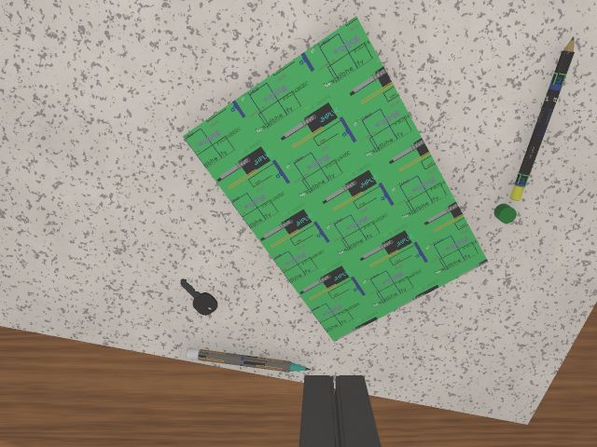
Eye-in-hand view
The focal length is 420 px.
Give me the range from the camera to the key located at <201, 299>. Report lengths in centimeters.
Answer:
The key located at <201, 299> sits about 41.3 cm away.
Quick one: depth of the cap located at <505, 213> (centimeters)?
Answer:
Maybe 36.9 cm.
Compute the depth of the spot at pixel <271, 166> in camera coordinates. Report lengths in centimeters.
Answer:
About 35.7 cm from the camera.
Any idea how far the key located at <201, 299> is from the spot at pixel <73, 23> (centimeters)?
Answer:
Straight line: 25.8 cm.
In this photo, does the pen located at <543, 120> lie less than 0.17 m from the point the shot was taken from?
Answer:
No.
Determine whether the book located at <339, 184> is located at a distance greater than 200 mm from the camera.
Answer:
Yes.
